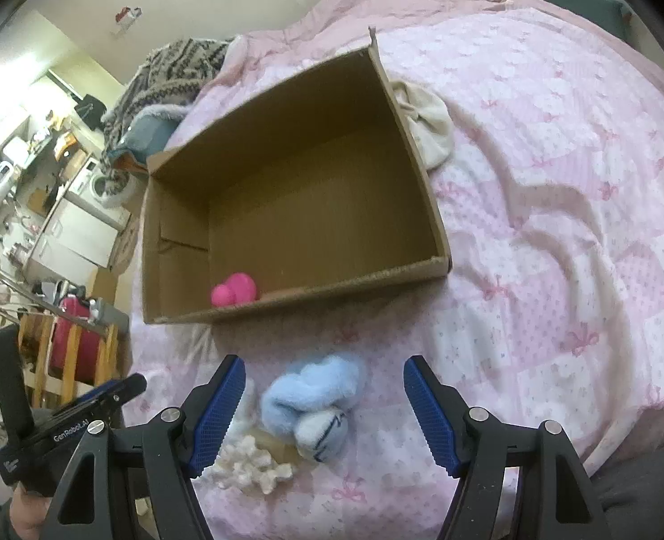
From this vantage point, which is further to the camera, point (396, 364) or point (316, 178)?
point (316, 178)

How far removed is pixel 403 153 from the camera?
9.95 inches

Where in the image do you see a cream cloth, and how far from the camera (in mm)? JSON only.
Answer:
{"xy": [428, 117], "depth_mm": 279}

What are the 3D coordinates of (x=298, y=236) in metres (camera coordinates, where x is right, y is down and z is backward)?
(-0.035, -0.035, -0.289)

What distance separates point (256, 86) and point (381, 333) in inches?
29.83

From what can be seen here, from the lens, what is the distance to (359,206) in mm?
266

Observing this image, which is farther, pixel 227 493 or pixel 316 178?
pixel 316 178

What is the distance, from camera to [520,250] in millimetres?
201

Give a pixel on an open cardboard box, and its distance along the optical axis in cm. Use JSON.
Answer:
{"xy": [423, 167], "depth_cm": 14.4}

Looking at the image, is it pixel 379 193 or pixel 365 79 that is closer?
pixel 365 79

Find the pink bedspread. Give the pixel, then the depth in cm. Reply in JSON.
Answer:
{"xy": [553, 247], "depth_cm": 17.4}

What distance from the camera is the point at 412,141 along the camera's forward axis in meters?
0.149

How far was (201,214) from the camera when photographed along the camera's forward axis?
0.347 metres

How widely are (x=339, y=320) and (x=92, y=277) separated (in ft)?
7.963

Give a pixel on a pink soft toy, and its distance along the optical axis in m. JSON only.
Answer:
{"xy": [235, 290], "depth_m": 0.282}

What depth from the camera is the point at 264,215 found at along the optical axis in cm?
31.4

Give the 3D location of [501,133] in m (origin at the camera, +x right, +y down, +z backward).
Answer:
(0.197, -0.163, -0.249)

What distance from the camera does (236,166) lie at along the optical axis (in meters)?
0.309

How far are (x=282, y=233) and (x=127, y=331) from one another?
168.1 cm

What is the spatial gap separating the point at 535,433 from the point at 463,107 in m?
0.368

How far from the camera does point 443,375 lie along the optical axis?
173 mm
